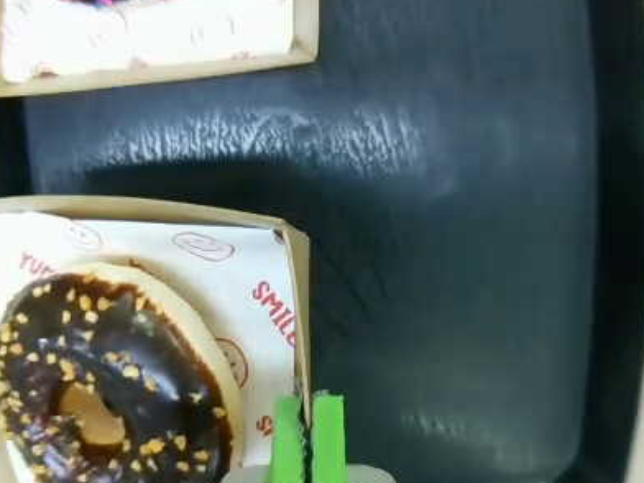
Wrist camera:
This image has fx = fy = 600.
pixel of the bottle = No bottle in view
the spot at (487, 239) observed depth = 251 mm
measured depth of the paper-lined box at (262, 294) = 156 mm
